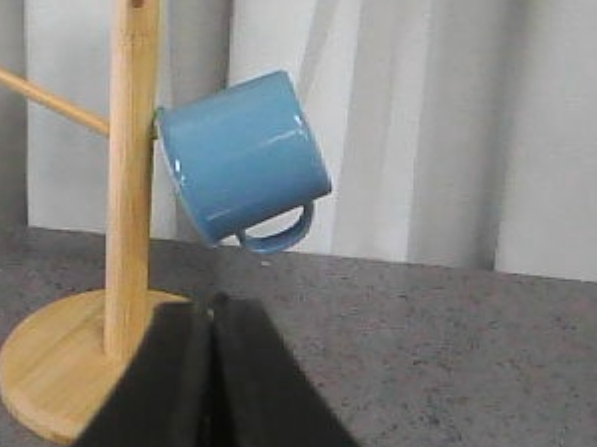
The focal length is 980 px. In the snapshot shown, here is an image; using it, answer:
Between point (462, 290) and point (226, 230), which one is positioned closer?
point (226, 230)

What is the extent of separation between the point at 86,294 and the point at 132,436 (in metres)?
0.499

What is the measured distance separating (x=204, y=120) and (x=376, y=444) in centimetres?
18.1

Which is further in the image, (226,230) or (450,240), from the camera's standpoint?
(450,240)

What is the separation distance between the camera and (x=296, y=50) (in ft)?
1.981

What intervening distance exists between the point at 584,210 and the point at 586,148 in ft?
0.143

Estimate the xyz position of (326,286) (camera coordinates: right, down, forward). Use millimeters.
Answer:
(17, 39, 634)

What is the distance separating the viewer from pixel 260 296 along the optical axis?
2.014ft

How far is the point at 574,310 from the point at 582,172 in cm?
8.5

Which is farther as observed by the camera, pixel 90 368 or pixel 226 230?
pixel 90 368

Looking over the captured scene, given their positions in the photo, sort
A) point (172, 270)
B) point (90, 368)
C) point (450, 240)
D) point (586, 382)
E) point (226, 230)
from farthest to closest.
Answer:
1. point (450, 240)
2. point (172, 270)
3. point (586, 382)
4. point (90, 368)
5. point (226, 230)

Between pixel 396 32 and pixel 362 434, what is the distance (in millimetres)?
242

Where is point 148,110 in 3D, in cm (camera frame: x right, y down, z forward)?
(-7.2, -5.4, 46.5)

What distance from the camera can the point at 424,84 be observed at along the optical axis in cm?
61.7

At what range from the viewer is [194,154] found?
44.9 centimetres

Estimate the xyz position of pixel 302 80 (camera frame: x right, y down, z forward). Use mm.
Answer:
(3, -89, 614)

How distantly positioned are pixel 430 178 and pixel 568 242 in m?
0.097

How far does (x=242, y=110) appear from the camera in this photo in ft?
1.506

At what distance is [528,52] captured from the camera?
1.994 ft

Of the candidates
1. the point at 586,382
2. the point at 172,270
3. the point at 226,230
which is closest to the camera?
the point at 226,230

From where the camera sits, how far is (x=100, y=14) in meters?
0.608

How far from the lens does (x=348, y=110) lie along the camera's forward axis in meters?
0.618

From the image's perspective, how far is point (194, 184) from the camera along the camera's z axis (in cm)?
44.9
